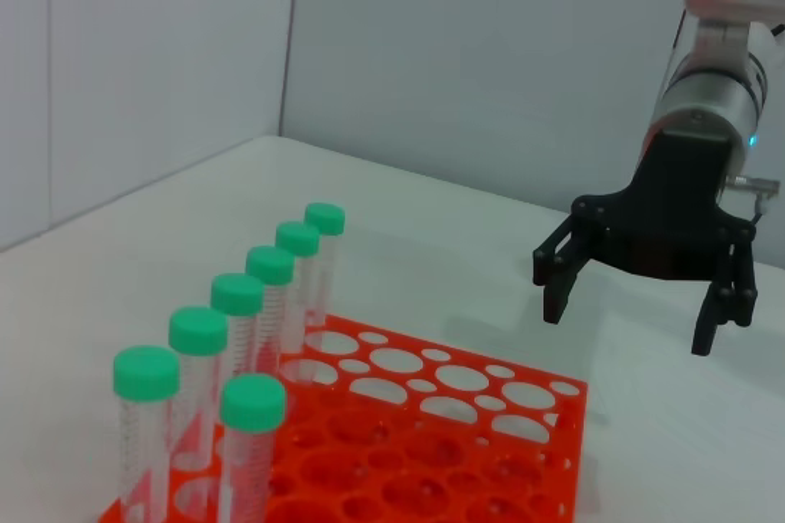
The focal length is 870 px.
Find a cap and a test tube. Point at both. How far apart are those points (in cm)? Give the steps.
Cap: at (145, 372), depth ≈ 28.8 cm
Test tube: at (253, 403), depth ≈ 28.6 cm
Offset across the image ≈ 3.7 cm
Depth offset = 28.8 − 28.6 = 0.2 cm
Distance = √(offset across the image² + depth offset²) = √(3.7² + 0.2²) = 3.7 cm
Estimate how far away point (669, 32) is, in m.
0.87
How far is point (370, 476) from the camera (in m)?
0.37
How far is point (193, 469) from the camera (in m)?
0.35
